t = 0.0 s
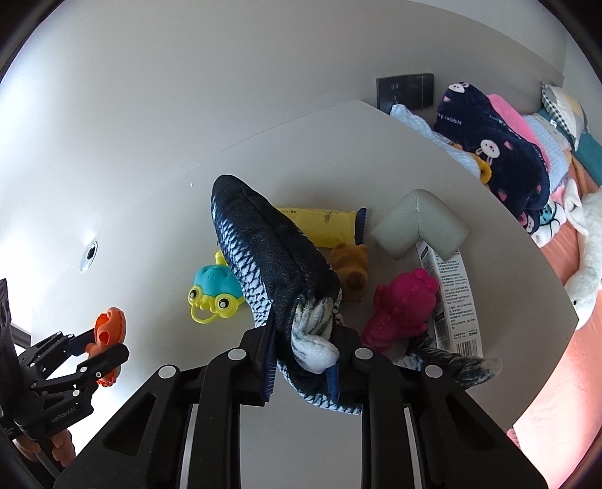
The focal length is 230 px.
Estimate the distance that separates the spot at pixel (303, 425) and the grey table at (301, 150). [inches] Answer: About 12 inches
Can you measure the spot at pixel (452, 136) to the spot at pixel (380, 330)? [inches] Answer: About 18 inches
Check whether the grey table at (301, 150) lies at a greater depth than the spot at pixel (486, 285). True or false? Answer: True
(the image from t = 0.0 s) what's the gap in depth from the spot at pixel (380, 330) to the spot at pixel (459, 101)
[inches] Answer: About 7 inches
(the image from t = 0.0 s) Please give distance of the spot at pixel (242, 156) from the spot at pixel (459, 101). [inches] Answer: About 17 inches
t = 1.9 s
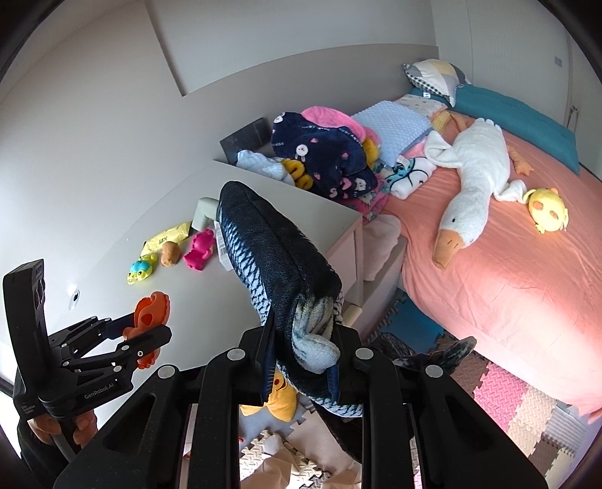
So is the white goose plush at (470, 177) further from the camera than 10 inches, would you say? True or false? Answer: True
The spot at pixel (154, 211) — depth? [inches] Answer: About 20 inches
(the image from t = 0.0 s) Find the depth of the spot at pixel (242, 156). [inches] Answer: About 12 inches
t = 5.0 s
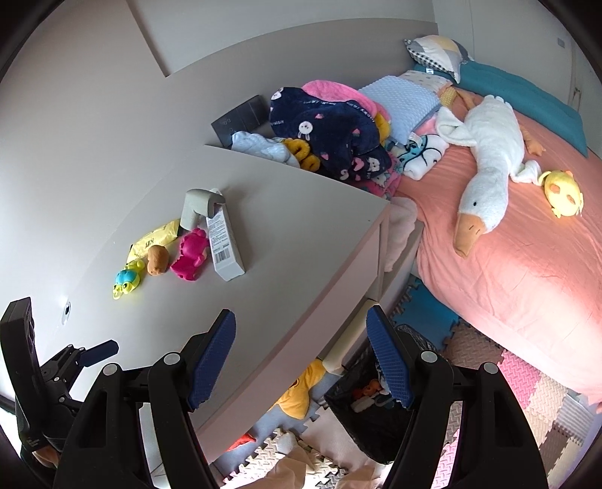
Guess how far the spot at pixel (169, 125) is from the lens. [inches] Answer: About 17 inches
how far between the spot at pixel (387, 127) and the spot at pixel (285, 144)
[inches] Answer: About 11 inches
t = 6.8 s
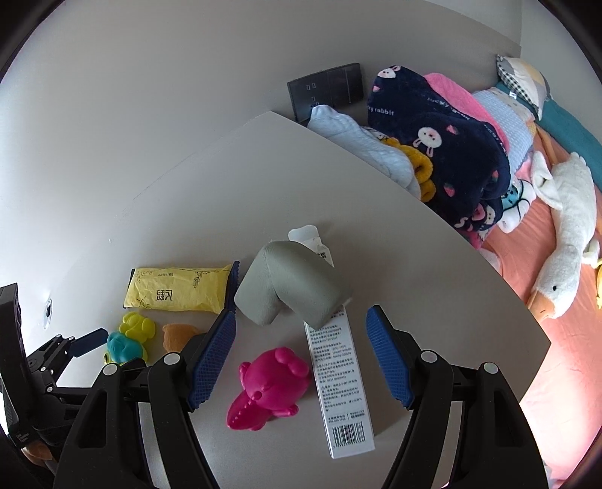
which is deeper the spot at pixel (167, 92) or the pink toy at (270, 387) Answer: The spot at pixel (167, 92)
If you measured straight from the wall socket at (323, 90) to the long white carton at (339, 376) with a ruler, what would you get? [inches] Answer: About 17 inches
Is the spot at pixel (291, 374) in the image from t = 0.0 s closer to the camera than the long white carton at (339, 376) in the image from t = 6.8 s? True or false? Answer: True
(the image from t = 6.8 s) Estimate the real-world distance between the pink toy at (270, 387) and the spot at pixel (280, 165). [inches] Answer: About 9 inches
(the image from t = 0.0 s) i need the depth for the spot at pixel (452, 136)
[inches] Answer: About 14 inches
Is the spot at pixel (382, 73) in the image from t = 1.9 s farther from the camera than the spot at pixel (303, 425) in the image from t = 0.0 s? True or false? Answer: True
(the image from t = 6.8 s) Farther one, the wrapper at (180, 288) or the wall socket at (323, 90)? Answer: The wall socket
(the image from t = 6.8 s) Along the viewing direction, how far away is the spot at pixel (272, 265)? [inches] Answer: About 5 inches
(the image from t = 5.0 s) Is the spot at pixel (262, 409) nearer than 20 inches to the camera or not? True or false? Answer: True
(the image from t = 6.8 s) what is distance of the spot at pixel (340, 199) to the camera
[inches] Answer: About 8 inches
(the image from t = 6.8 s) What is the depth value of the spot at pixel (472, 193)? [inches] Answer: About 10 inches
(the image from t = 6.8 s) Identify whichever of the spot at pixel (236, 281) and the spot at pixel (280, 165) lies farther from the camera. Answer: The spot at pixel (280, 165)
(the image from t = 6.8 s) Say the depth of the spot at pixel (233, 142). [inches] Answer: About 12 inches
